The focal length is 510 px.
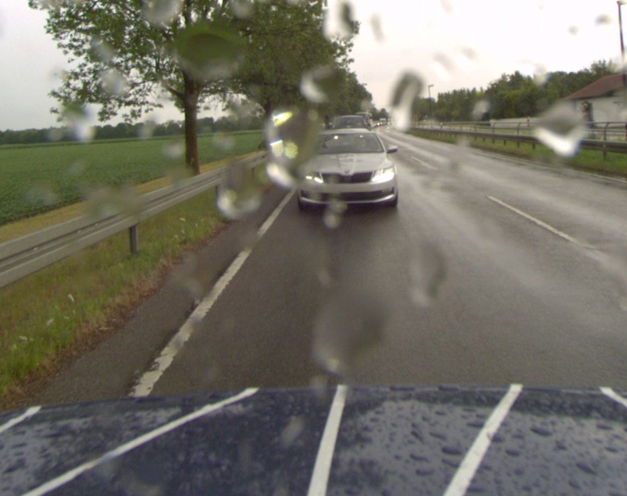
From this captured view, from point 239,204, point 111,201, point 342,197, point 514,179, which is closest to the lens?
point 342,197

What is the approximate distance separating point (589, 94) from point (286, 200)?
42.1m

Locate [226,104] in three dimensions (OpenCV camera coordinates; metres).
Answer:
(-7.29, -11.88, 41.96)

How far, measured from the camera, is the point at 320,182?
28.1 ft

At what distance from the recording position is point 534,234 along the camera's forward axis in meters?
7.10

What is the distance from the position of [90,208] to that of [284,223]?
40.3 feet

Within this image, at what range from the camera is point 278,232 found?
817 centimetres

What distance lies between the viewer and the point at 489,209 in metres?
9.00

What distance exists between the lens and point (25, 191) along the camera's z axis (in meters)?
24.6

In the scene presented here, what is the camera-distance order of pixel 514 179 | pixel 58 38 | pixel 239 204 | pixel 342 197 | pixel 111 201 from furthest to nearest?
pixel 111 201, pixel 58 38, pixel 514 179, pixel 239 204, pixel 342 197

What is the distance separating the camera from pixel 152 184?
26.0 meters

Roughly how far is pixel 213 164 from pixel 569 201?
29.5 m

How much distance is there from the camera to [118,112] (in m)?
21.2

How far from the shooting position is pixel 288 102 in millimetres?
43507

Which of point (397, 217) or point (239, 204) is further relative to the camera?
point (239, 204)

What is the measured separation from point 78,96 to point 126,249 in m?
17.1

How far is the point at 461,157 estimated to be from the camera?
20836 millimetres

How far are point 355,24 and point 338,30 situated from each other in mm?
3009

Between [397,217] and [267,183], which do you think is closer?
[397,217]

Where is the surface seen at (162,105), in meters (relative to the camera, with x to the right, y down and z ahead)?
(-7.03, -6.60, 23.61)

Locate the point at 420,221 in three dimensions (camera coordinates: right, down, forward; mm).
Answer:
(1768, -456, 8513)

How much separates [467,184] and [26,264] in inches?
410

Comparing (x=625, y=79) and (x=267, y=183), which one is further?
(x=625, y=79)
